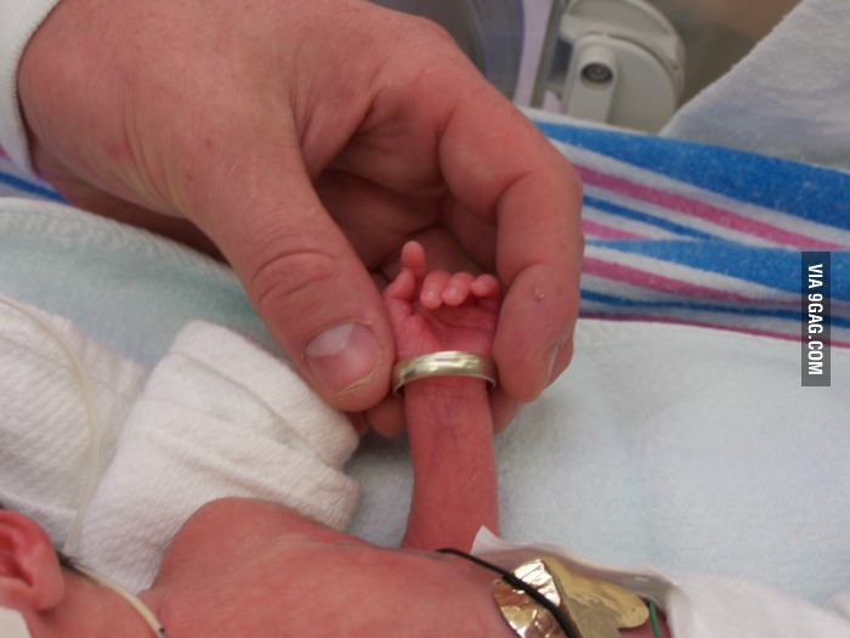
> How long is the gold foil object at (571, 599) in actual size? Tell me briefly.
Probably 0.031 m.
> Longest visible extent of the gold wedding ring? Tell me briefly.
around 0.022 m
